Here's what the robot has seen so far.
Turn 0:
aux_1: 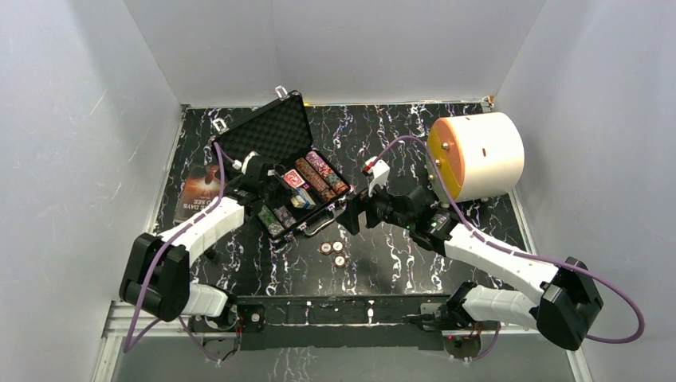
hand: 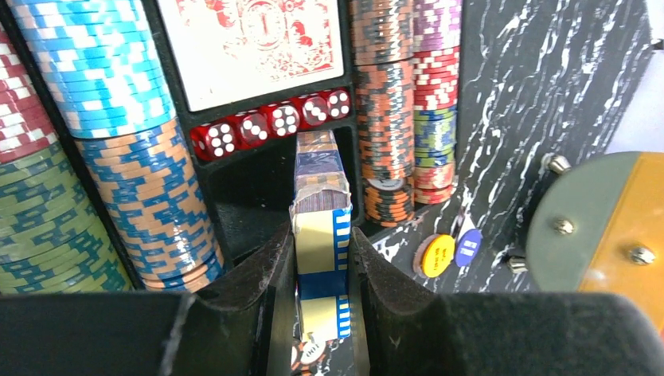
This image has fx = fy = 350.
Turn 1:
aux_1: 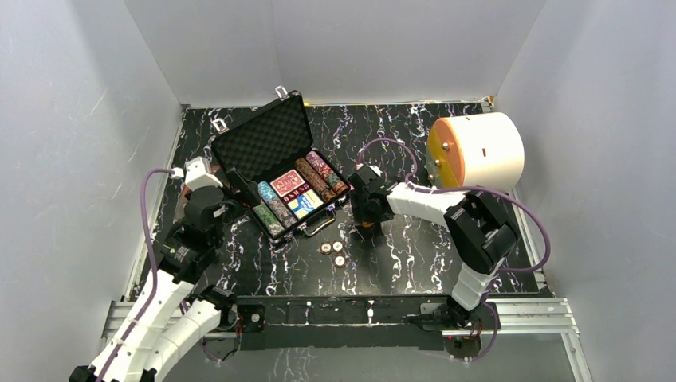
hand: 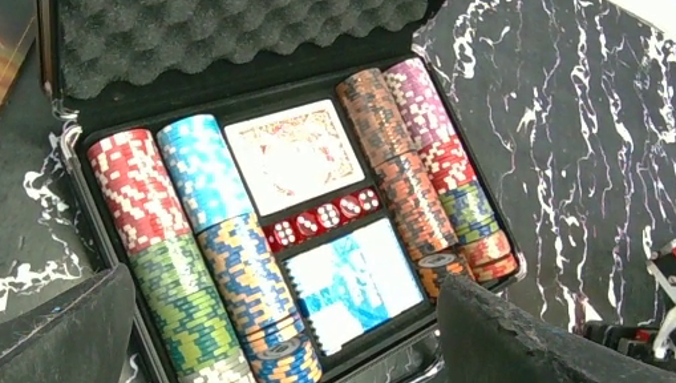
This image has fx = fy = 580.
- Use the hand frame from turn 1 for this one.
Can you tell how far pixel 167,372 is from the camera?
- Estimated at 314 mm.
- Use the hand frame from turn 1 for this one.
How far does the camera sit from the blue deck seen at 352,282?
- 389 mm.
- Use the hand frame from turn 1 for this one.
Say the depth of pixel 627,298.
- 569 mm from the camera.
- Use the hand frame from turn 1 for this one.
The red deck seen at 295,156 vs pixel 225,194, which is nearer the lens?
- Pixel 225,194 sits closer.
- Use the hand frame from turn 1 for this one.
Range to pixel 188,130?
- 344 mm.
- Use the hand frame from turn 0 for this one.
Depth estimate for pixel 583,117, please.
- I'd estimate 518 mm.
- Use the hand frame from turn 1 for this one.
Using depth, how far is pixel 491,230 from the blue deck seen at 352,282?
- approx 121 mm
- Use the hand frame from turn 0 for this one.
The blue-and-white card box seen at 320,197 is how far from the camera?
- 123 mm, roughly.
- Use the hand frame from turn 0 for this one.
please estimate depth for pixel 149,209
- Approximately 139 mm.
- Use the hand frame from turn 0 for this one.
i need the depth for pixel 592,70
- Depth: 484 mm.
